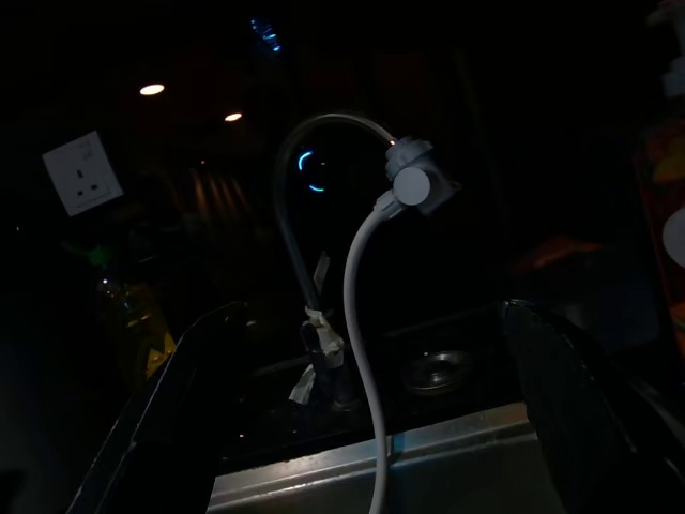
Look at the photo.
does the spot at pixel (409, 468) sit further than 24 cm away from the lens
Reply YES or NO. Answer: YES
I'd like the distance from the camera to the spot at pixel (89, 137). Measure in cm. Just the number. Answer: 51.5
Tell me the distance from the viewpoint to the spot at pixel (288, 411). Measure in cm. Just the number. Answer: 51.5
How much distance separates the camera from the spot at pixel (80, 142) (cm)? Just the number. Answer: 51.6
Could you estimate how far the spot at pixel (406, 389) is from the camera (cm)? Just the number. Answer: 48.3
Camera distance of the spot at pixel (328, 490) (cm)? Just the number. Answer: 43.2
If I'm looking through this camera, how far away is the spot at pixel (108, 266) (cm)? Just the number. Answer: 50.2
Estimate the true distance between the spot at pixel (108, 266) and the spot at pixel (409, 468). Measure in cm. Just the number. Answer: 39.4
